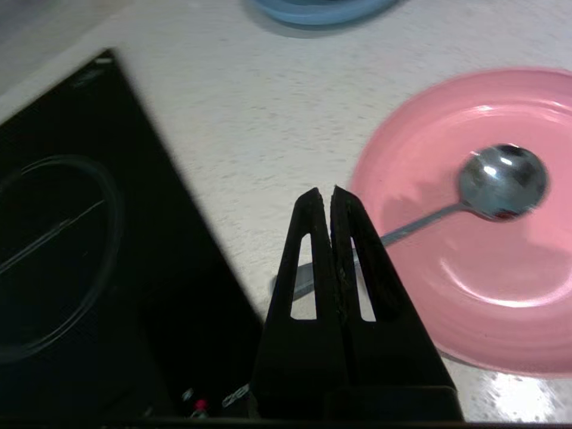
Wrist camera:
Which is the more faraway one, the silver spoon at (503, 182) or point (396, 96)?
point (396, 96)
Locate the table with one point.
(241, 118)
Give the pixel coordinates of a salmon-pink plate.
(533, 285)
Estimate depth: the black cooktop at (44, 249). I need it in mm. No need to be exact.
331
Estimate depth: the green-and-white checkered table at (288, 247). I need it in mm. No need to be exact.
Not found
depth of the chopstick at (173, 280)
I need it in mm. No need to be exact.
Not in view
